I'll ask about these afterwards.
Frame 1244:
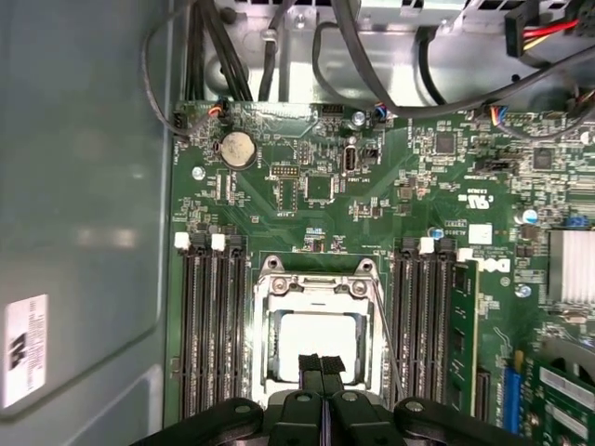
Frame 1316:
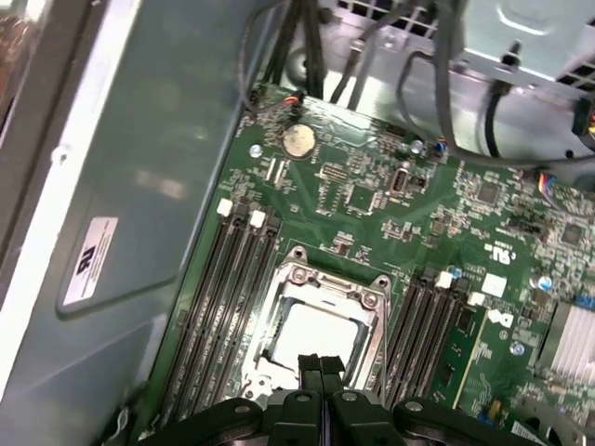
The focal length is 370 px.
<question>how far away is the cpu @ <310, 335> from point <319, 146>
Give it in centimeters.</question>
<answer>11.7</answer>
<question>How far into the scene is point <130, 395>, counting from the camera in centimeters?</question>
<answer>22.2</answer>
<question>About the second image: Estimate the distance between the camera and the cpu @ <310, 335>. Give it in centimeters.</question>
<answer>22.2</answer>
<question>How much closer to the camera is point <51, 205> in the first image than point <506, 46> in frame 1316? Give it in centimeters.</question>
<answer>2.8</answer>
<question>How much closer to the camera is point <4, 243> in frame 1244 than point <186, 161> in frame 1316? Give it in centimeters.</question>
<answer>7.4</answer>
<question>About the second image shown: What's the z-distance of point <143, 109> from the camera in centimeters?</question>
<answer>12.1</answer>
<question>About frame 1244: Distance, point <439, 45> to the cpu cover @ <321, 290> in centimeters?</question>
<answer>17.1</answer>
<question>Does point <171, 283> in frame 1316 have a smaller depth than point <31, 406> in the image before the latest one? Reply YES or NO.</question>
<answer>NO.</answer>
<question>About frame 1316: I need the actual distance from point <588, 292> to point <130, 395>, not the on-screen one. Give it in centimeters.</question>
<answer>29.1</answer>
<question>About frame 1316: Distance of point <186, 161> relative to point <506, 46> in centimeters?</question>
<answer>14.8</answer>
